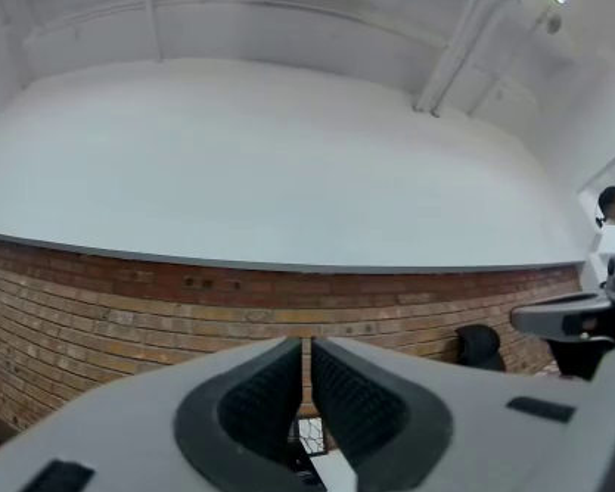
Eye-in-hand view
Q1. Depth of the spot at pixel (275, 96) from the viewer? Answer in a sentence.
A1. The camera is 1229 mm from the spot at pixel (275, 96).

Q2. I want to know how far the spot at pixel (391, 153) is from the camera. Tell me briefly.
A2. Estimated at 1175 mm.

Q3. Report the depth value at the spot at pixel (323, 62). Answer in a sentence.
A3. It's 1445 mm away.

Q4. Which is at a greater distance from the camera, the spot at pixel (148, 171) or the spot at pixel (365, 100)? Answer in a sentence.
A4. The farther one is the spot at pixel (365, 100).

